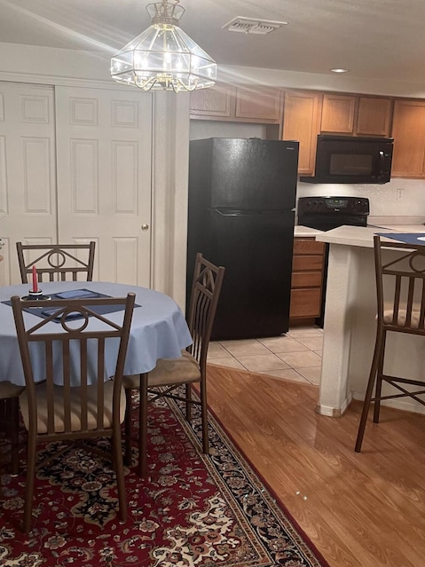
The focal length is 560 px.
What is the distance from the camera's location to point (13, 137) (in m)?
4.13

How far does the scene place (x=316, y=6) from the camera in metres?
2.72

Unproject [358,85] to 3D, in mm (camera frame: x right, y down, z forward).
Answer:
(1336, -1817, 5049)

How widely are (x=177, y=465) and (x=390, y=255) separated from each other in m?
1.71

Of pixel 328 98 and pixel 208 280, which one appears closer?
pixel 208 280

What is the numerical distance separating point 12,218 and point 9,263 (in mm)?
345

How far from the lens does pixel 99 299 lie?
201 cm

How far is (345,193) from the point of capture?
17.9 ft

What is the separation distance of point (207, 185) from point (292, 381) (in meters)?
1.64

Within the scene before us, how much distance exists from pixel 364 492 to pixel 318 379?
1.38 meters

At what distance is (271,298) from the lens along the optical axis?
4.66 metres

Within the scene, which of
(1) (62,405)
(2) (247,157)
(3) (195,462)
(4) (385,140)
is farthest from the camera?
(4) (385,140)

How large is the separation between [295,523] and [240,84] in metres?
3.56

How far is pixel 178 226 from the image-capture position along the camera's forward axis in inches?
178

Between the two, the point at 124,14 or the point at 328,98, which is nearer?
the point at 124,14

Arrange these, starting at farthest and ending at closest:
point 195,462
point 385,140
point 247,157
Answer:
1. point 385,140
2. point 247,157
3. point 195,462

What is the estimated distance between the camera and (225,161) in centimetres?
429

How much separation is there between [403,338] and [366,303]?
295mm

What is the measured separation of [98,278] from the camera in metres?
4.51

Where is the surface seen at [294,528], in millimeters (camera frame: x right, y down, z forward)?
(331, 990, 2274)

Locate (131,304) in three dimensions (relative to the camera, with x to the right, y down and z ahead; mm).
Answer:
(-299, 78, 2073)

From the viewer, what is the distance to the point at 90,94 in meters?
4.26

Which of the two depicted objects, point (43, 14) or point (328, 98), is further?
point (328, 98)
